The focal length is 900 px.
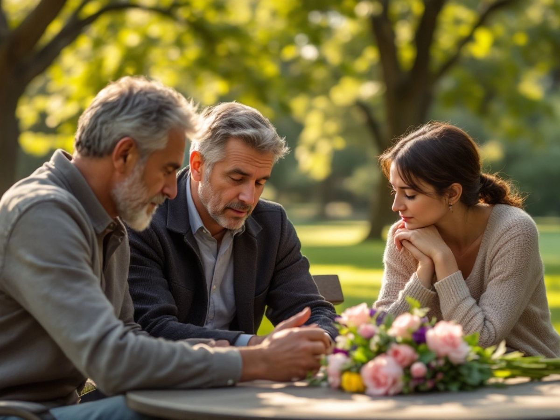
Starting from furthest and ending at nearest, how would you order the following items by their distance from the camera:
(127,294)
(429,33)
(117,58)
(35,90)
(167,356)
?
(35,90) → (429,33) → (117,58) → (127,294) → (167,356)

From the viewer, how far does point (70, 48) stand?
18219 mm

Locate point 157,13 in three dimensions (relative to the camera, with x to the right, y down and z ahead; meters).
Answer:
(-2.25, -3.61, 16.50)

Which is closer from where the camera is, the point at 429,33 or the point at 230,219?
the point at 230,219

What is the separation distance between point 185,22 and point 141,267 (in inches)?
523

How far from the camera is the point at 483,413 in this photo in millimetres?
2469

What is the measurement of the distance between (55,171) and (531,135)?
25516 millimetres

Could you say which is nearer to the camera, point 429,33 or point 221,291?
point 221,291

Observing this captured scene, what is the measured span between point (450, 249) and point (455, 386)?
5.40 ft

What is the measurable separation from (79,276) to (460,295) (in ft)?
6.40

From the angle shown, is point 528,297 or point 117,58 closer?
point 528,297

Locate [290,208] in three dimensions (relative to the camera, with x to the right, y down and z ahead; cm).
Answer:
(85, -13, 6981)

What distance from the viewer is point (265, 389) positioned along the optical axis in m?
2.97

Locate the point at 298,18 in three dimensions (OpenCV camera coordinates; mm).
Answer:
(355, -3692, 17297)

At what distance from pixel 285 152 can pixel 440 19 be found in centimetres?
2148

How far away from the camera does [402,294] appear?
4395 millimetres

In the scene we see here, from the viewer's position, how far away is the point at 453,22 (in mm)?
25391

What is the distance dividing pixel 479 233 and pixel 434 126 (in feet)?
1.93

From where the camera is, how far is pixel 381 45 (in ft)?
75.6

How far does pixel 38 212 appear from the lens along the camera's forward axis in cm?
295

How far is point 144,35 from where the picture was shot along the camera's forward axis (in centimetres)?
1838

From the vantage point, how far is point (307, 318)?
11.6 feet

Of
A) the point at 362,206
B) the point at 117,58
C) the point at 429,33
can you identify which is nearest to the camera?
the point at 117,58
